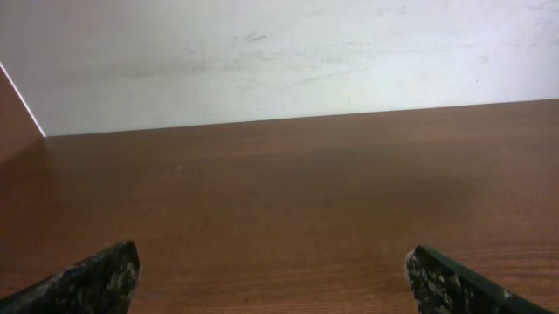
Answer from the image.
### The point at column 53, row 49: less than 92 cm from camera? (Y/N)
Y

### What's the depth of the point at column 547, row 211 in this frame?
32.9 cm

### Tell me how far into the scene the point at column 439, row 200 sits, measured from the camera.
36.0 cm

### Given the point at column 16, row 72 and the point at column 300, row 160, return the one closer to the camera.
The point at column 300, row 160

